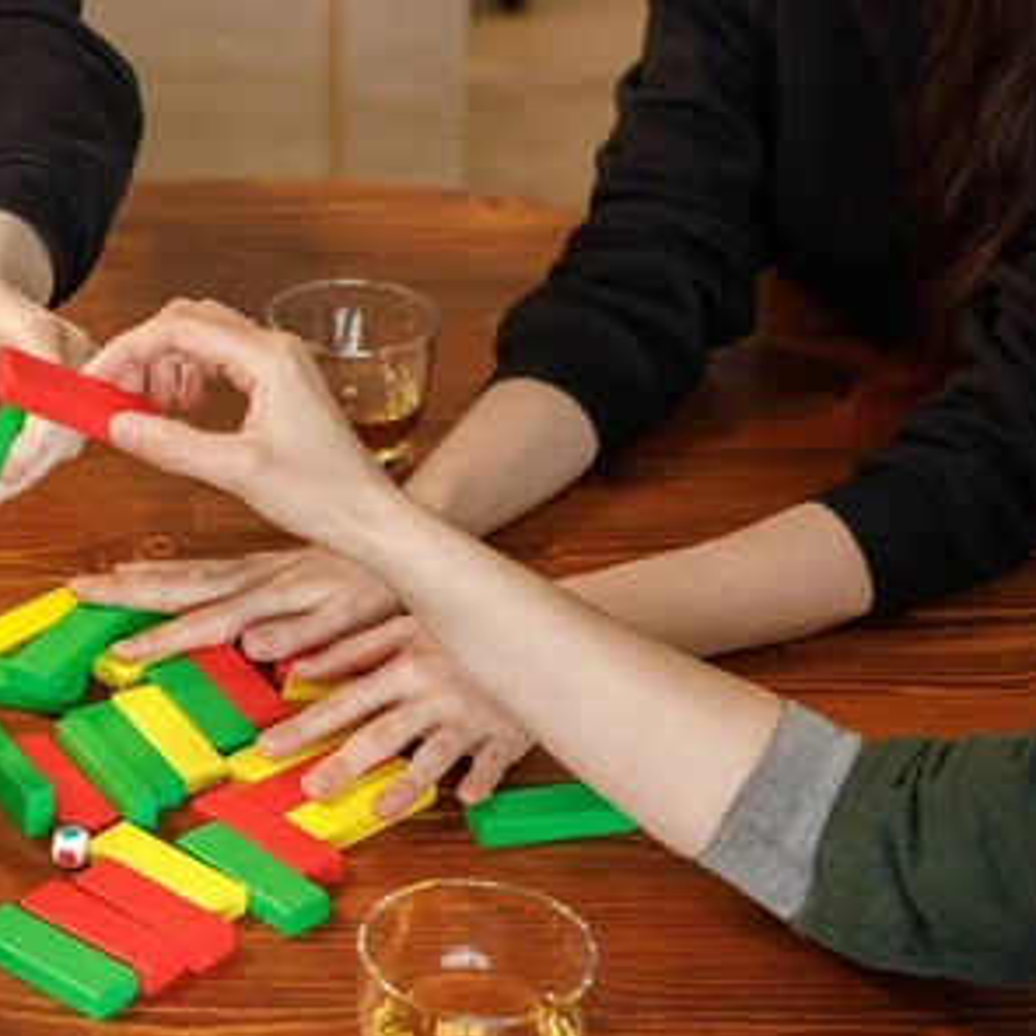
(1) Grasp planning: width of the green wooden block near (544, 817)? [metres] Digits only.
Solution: 0.02
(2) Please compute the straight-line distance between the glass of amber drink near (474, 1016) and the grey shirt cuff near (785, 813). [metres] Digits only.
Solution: 0.16
